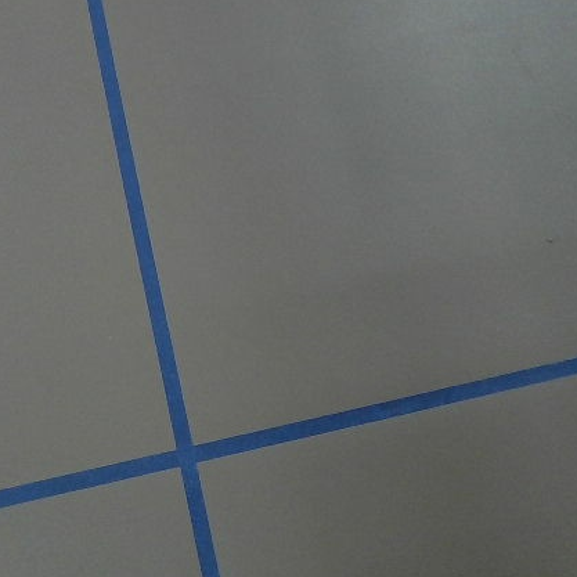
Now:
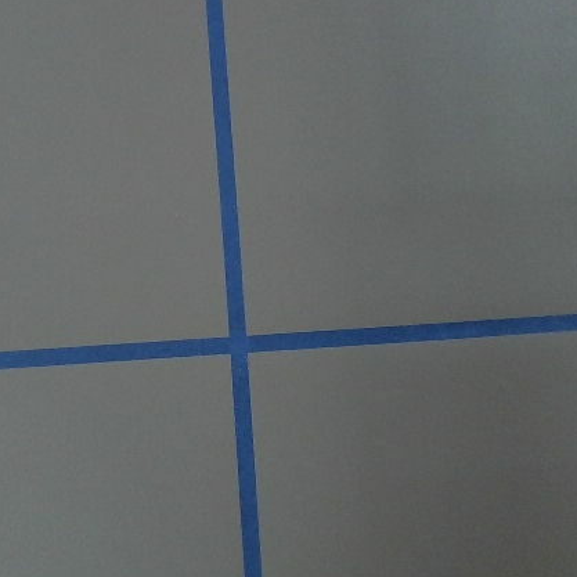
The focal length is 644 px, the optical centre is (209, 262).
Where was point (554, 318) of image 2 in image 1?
[482, 383]
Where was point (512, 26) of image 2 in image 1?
[395, 120]
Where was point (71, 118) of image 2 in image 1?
out of view
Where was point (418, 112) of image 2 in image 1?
[322, 209]
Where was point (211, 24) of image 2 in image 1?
[120, 156]
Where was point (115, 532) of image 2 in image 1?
out of view
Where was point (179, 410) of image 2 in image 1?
[137, 531]
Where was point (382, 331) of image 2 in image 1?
[323, 420]
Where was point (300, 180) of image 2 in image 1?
[223, 287]
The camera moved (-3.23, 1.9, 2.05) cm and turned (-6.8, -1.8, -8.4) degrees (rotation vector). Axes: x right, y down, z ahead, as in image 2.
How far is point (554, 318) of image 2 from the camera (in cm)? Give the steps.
Match in image 1: (482, 383)
Lens distortion: small
Without the rotation = (482, 383) rotated by (6.8, 1.8, 8.4) degrees = (486, 346)
Disparity in x = 486 - 554 = -68 px
Pixels from centre = 486 - 209 = 277 px
Depth = (focal length × move right - pixels from centre × move ahead) / disparity = (644 × (-3.23) - 277 × 2.05) / (-68) = (-2080.12 - 567.85) / (-68) = -2647.97 / (-68) = 38.9 cm
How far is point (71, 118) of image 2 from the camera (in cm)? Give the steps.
Match in image 1: out of view, so can't triangulate
Estimated depth ≈ 38.6 cm
